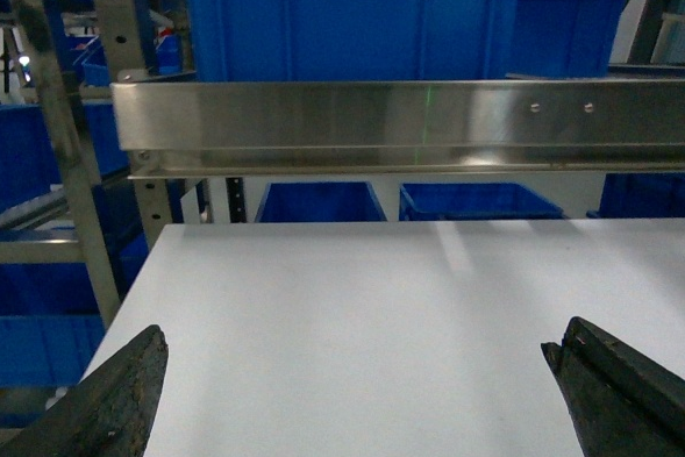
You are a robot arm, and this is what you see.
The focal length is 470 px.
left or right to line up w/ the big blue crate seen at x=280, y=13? Left.
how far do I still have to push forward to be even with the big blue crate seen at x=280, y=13 Approx. 442 mm.
